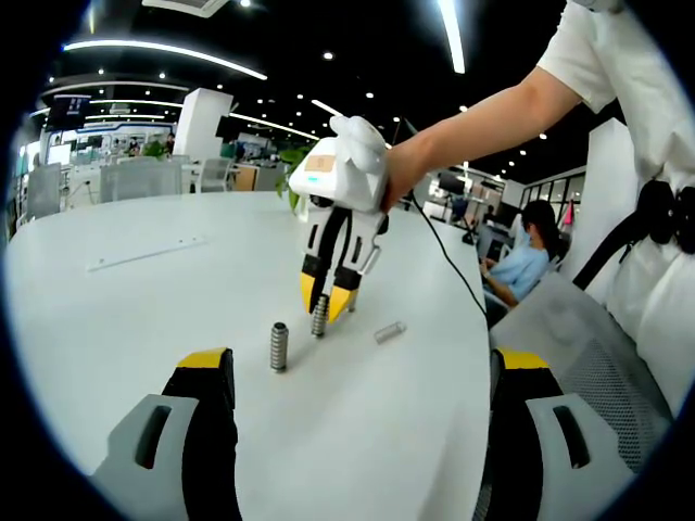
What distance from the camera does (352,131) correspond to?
0.146m

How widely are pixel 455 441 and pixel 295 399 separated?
158 millimetres

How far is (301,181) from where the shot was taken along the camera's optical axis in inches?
6.58

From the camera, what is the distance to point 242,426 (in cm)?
13.0

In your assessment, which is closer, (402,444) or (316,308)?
(402,444)

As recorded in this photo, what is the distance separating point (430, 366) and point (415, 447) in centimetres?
12.1

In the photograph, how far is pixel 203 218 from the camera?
22.22 inches

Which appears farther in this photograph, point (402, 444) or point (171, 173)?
point (171, 173)

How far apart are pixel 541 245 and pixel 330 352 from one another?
3.954ft

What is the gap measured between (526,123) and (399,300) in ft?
1.141

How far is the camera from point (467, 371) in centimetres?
25.0

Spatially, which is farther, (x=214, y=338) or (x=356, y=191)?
(x=214, y=338)

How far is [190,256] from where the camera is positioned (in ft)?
1.153

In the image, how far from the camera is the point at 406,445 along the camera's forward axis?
146mm

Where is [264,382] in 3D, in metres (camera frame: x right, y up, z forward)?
(-0.088, -0.122, 0.182)

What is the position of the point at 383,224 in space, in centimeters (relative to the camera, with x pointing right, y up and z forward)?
(2.7, 3.1, 23.2)

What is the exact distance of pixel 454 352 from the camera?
0.943 feet

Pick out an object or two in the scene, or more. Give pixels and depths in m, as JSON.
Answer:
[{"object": "spring", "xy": [279, 345], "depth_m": 0.185}, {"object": "bare pin", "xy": [390, 331], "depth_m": 0.295}]
